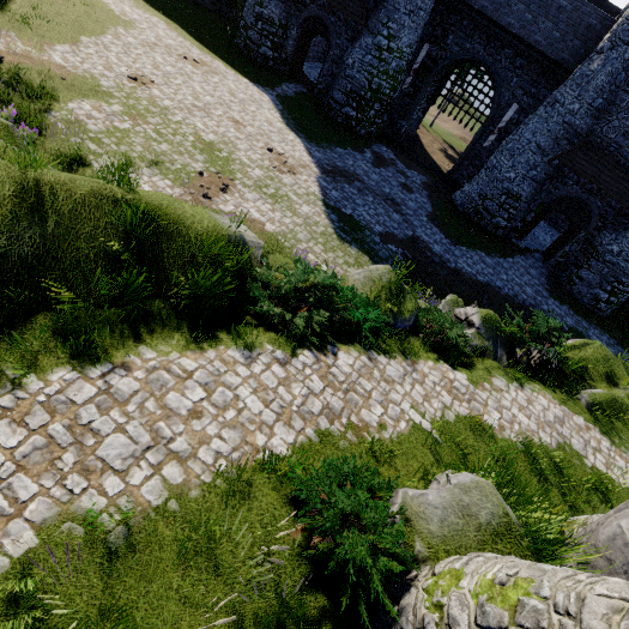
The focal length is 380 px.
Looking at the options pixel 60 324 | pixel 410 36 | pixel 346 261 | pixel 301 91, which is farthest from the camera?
pixel 301 91

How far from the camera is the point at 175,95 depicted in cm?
1917

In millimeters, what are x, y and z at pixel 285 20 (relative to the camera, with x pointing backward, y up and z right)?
(-26860, 19578, -1931)

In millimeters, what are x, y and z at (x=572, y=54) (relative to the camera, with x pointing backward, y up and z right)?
(-22696, 14665, 14611)

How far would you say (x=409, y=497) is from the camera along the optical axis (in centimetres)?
598

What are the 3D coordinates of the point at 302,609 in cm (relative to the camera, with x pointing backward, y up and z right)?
(-456, -367, -15)

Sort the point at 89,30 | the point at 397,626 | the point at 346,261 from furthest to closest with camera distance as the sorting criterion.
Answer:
the point at 89,30
the point at 346,261
the point at 397,626

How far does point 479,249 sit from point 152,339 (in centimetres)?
2088

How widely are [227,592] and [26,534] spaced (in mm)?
2437

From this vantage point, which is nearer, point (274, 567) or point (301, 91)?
point (274, 567)

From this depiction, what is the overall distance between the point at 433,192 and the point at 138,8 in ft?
70.8

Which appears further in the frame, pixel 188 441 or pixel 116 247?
pixel 116 247

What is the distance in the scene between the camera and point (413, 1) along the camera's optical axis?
75.2 feet

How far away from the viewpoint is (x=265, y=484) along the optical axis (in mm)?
5742

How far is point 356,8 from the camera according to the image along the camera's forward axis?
24.0 meters

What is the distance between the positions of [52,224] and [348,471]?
6.31 metres

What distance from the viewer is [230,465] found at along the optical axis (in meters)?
5.71

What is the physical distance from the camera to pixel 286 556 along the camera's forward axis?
4.74 metres

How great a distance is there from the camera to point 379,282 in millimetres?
10945

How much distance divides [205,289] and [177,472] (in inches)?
148

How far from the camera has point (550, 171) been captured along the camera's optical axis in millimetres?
23206

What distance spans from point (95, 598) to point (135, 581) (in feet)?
1.38

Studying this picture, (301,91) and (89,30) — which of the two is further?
(301,91)
